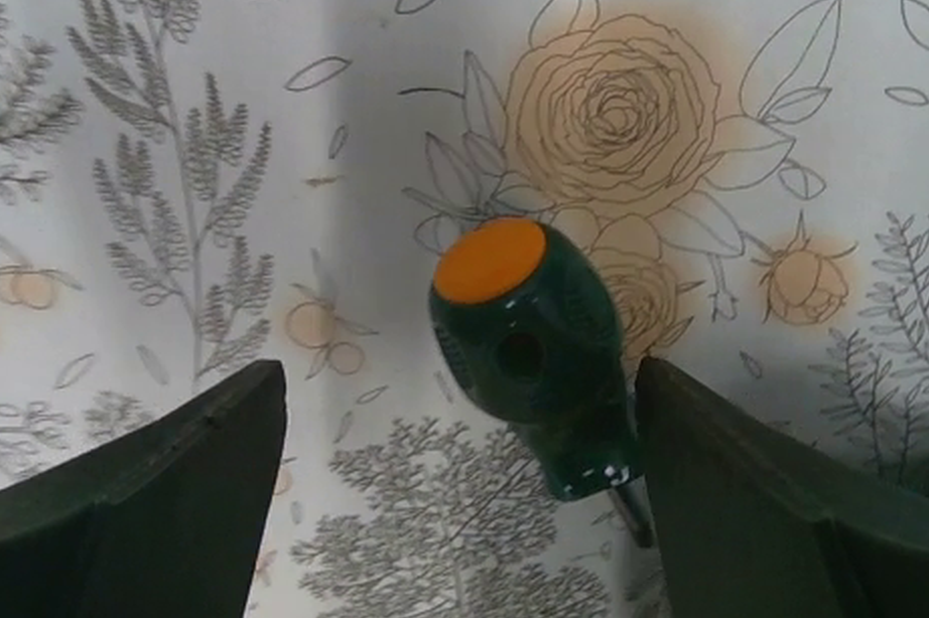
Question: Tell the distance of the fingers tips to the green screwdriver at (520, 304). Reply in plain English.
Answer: Estimated at 2.3 cm.

